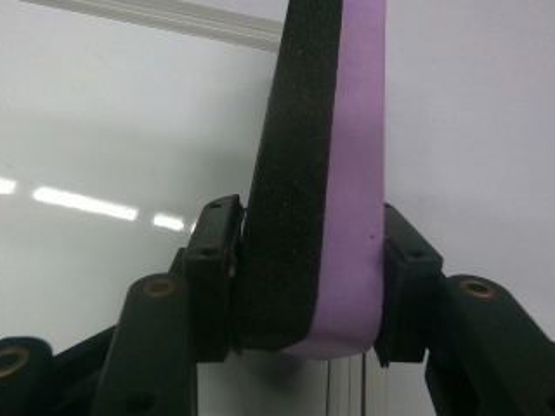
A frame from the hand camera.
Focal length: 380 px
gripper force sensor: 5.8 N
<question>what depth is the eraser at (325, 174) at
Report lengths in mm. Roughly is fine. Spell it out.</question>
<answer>Seventy-two millimetres</answer>
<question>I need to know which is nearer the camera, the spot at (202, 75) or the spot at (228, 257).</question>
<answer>The spot at (228, 257)</answer>
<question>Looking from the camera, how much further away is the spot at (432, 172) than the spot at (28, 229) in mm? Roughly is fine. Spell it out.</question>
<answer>Forty-four millimetres</answer>
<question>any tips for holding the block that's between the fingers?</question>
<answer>grip its sides firmly but gently</answer>
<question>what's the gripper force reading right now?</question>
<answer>5.8 N</answer>
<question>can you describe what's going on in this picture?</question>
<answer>a black gripper is holding a long black and purple block that looks like a board eraser. behind it is a smooth white surface with pale frame strips, and some bright light reflections show on the left.</answer>
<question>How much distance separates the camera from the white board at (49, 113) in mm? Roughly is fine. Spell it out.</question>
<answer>One hundred thirty-one millimetres</answer>
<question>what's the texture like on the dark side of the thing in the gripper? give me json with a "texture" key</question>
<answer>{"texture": "fine speckles"}</answer>
